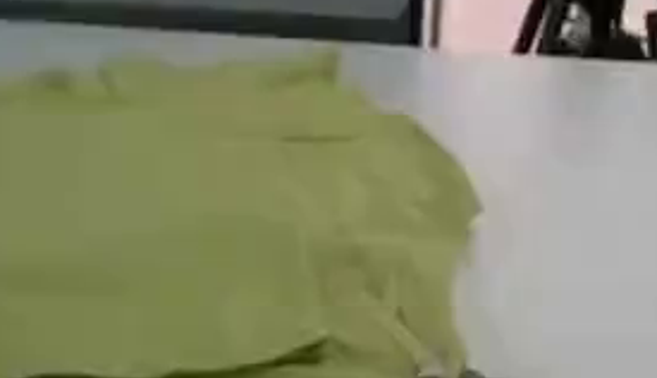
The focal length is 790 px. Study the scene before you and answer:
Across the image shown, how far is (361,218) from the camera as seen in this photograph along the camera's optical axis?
1.086ft

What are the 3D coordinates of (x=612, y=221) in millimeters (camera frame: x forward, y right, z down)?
(338, 126, 14)

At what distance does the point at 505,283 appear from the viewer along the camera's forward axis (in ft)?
0.97

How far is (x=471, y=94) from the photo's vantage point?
48.3cm

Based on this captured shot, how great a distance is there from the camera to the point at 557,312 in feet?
0.91

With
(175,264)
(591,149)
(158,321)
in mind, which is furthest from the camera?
(591,149)

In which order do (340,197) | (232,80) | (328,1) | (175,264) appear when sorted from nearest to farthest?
(175,264) < (340,197) < (232,80) < (328,1)

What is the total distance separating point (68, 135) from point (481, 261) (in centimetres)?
21.9

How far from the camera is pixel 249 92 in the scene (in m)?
0.46

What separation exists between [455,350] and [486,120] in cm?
21.6

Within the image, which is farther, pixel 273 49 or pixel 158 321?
pixel 273 49

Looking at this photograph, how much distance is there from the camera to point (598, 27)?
3.217 ft

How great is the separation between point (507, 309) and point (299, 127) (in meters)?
0.17

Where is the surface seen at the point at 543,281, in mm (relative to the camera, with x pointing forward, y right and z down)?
(297, 83, 35)

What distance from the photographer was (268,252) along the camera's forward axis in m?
0.30

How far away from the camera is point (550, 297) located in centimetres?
28.6

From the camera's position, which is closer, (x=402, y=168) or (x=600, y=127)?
(x=402, y=168)

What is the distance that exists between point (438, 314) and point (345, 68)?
286mm

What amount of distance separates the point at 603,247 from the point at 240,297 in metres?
0.15

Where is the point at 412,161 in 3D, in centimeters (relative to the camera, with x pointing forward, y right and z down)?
(37.7, 4.1, -1.3)

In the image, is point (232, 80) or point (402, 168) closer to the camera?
point (402, 168)

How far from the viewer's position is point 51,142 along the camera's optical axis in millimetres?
405

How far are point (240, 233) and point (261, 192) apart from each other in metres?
0.04
